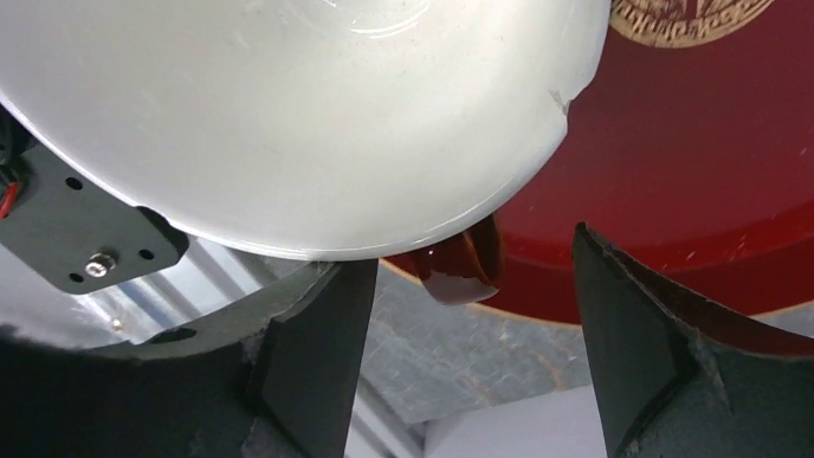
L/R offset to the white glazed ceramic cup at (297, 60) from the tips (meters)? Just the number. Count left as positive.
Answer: +0.046
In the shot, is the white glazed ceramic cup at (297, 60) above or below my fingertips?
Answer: above
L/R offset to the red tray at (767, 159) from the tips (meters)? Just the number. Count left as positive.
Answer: -0.114
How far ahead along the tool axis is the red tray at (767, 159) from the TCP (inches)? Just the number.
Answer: 1.9
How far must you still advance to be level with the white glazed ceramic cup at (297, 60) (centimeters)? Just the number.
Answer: 2.7
